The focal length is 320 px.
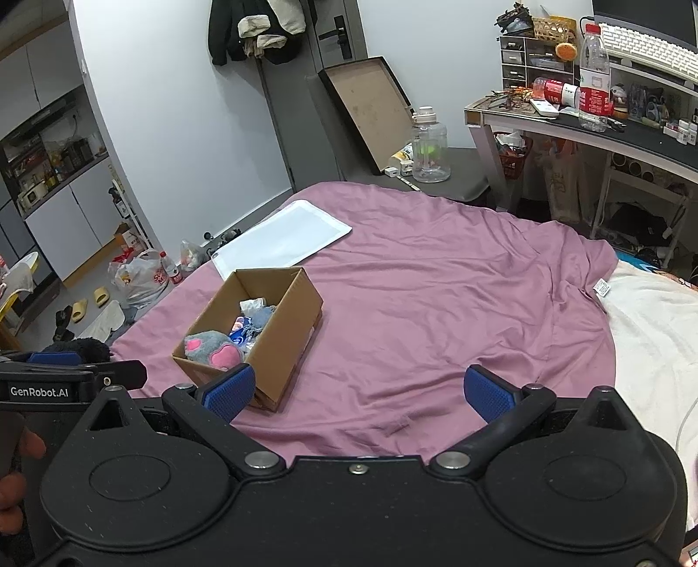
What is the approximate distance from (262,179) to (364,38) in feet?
3.472

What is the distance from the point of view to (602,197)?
730mm

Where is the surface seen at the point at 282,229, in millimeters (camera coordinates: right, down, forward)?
(-196, -150, 809)

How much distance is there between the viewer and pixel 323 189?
3.082 ft

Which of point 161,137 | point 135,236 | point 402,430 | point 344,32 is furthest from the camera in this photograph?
point 135,236

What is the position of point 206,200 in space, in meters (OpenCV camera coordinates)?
(-0.838, -0.477, 1.607)

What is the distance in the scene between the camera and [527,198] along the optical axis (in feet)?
3.474

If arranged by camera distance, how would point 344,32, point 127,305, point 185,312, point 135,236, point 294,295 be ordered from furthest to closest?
1. point 135,236
2. point 127,305
3. point 344,32
4. point 185,312
5. point 294,295

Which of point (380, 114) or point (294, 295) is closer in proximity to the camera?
point (294, 295)

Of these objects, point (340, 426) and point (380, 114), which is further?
point (380, 114)

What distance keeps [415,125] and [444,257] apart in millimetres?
490

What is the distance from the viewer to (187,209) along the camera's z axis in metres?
1.535

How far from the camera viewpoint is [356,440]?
36.3 cm

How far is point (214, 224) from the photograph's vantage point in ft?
5.564

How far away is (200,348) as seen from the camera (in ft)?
1.401

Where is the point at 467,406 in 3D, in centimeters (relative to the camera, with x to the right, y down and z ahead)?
(13.9, 15.1, 37.8)

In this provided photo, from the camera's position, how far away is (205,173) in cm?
154.7

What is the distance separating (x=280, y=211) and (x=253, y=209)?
1.095m

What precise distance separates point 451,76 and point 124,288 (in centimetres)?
179.6

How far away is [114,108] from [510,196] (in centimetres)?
173.0

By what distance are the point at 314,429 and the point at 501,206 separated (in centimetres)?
88.0

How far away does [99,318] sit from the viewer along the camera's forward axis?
58.24 inches

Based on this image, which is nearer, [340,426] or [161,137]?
[340,426]
